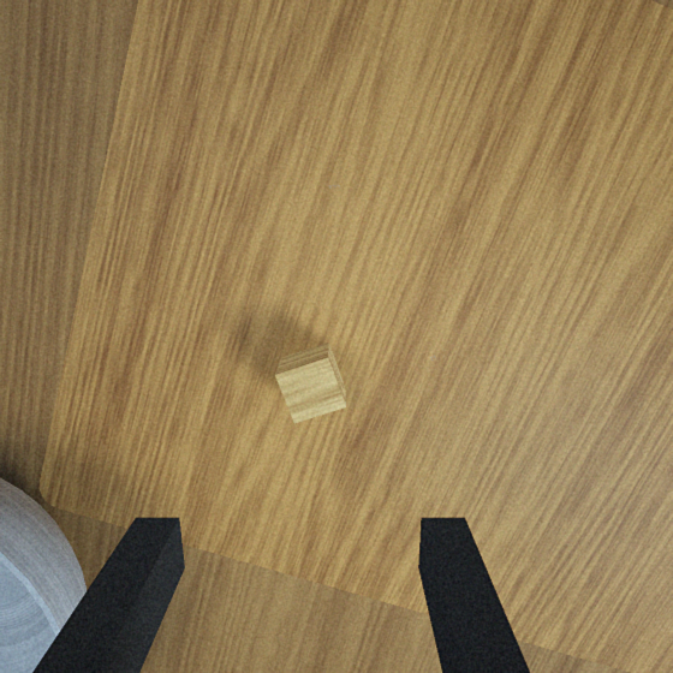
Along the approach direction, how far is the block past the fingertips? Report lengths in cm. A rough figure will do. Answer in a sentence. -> Along the gripper's pointing direction, the block lies ahead of the fingertips by 9 cm.
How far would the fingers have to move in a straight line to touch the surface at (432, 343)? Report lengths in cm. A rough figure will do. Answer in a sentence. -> The separation between the fingertips and the surface at (432, 343) measures 13 cm.
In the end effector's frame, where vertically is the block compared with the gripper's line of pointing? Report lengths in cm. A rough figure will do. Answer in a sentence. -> In end-effector coordinates, the vertical delta from the gripper's pointing axis to the block is 1 cm up.
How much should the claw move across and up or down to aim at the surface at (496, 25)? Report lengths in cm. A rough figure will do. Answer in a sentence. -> Aiming the tool tip at the surface at (496, 25) without moving forward requires 8 cm to the right and 16 cm up.
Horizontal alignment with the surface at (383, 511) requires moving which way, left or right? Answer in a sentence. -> Horizontally, the surface at (383, 511) is offset from the gripper to the right.
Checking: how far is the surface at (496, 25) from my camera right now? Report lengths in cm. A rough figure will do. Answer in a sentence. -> The distance from the camera to the surface at (496, 25) is 19 cm.
